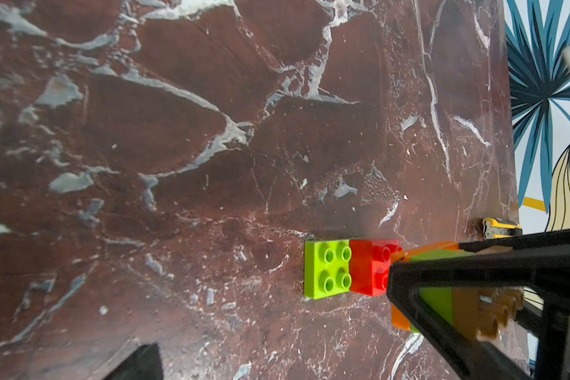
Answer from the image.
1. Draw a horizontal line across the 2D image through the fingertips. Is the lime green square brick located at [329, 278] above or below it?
The lime green square brick located at [329, 278] appears above the fingertips in the 2D image.
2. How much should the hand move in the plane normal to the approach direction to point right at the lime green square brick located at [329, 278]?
It's 0.4 in to the right and 2.0 in down in the gripper's frame.
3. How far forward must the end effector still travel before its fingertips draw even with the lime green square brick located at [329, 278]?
3.3 in in the pointing direction.
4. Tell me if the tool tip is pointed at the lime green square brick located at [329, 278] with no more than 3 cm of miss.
No.
